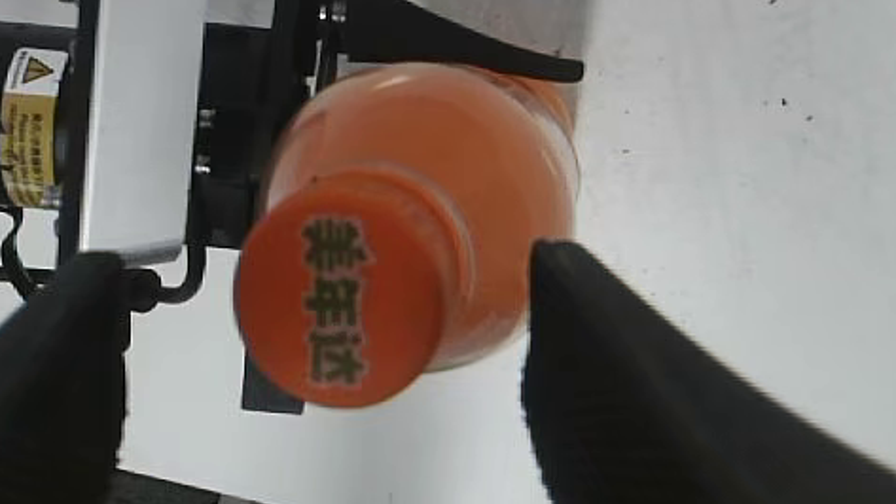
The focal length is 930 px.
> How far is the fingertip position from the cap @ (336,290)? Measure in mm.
4 mm
